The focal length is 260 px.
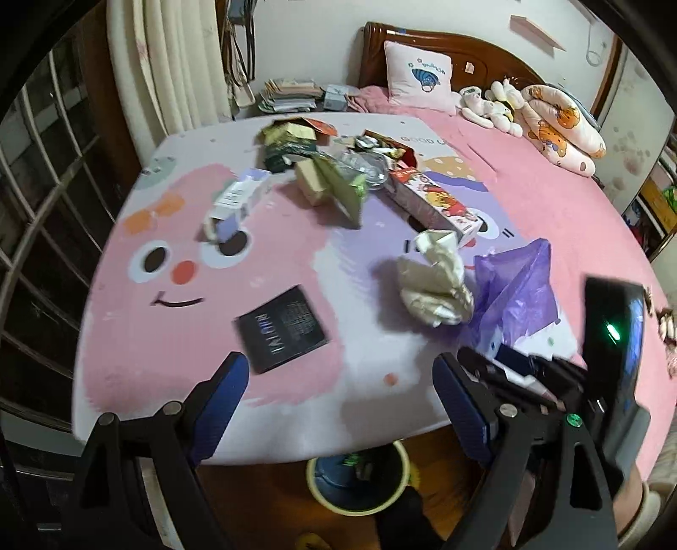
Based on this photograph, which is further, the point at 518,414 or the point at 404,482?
the point at 404,482

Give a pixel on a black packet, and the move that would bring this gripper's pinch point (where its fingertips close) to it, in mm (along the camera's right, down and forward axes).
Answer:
[282, 328], offset (-51, 4, 104)

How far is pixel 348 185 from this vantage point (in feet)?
0.922

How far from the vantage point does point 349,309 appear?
0.261m

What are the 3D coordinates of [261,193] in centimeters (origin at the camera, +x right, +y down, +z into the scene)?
(-10.2, -12.4, 32.6)

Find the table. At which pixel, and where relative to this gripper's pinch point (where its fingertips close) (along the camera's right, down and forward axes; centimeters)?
[140, 322], offset (-22.2, 0.6, 10.0)

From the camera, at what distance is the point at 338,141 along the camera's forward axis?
44.9cm

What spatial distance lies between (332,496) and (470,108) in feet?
5.931

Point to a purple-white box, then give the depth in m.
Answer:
[239, 199], 0.291 m

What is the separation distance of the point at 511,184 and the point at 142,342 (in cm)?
103.4

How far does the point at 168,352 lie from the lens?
0.716 feet

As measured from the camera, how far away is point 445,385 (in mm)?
97

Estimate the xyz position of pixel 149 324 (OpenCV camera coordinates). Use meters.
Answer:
(-0.207, 0.043, 0.231)

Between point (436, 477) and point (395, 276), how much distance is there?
821 millimetres

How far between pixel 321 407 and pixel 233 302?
137 millimetres

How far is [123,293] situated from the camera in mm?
247

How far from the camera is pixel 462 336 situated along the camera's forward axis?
0.251 m

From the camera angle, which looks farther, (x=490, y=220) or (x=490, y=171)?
(x=490, y=171)

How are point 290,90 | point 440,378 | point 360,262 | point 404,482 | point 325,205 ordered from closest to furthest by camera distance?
point 440,378, point 360,262, point 325,205, point 404,482, point 290,90

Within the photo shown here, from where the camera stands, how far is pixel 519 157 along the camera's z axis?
88.3cm
